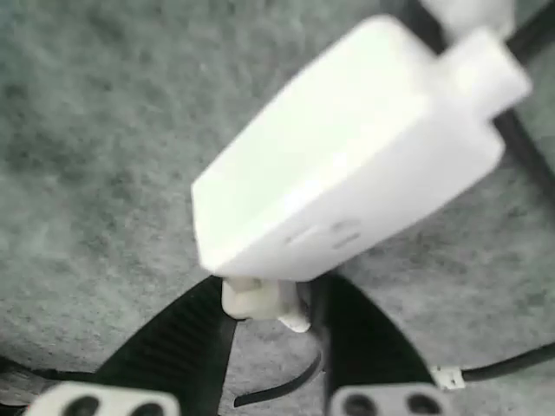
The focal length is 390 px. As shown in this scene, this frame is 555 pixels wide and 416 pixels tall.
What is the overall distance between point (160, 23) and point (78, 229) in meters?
0.07

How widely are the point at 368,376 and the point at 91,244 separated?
8.4 cm

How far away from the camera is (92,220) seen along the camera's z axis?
0.10 metres

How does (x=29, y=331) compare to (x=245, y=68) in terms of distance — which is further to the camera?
(x=29, y=331)

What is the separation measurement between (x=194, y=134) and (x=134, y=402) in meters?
0.05

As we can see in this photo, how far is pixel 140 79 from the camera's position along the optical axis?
2.80 inches

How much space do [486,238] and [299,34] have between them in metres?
0.06

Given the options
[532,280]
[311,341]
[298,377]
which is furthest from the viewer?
[298,377]

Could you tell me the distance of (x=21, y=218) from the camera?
0.358 feet

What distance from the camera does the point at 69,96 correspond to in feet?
0.25

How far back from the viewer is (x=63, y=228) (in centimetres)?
11.0

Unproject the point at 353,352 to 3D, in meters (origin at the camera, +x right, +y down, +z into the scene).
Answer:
(0.015, 0.033, 0.089)

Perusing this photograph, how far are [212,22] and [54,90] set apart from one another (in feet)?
0.12

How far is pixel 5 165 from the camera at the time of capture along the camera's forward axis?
94mm

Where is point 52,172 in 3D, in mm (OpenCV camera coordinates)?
(-56, -9, 93)

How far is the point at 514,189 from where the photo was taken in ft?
0.25

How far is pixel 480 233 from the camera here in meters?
0.09

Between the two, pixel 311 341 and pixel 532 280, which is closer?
pixel 532 280

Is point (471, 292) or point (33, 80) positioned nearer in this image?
point (33, 80)

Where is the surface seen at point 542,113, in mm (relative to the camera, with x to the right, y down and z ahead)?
(44, -16, 67)

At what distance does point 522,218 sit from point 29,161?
0.11 m

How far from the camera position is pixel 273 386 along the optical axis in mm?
177

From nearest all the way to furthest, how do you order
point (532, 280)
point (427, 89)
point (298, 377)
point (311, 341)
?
point (427, 89)
point (532, 280)
point (311, 341)
point (298, 377)
